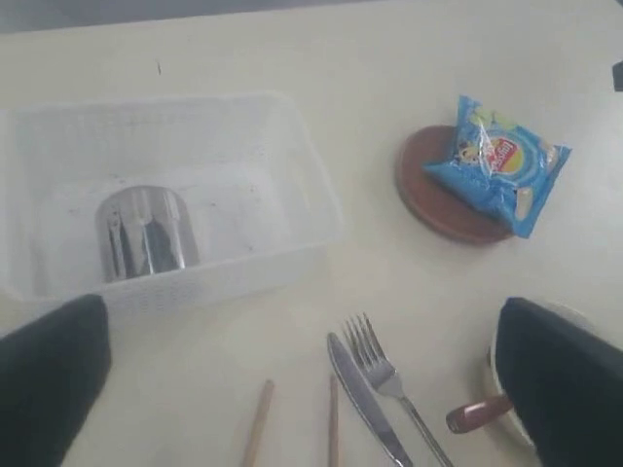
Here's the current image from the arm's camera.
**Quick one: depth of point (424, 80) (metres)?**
Approximately 0.623 m.

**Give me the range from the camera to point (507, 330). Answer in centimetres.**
Somewhere near 11.7 cm.

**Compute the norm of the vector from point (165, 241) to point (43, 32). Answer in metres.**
Somewhere around 0.320 m.

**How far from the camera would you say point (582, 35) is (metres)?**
0.791 m or so.

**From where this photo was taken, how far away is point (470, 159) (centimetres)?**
It's 47.1 cm away.

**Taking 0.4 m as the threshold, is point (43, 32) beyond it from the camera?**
yes

